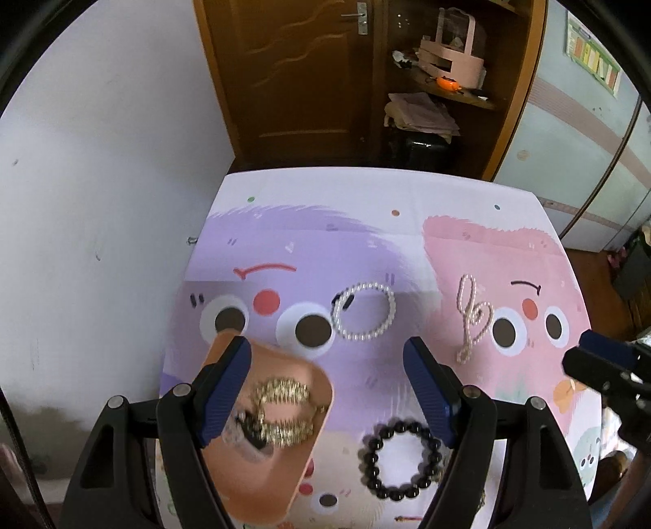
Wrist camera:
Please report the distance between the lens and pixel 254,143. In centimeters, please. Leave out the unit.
138.7
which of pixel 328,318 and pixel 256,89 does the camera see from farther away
pixel 256,89
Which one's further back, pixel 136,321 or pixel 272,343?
pixel 136,321
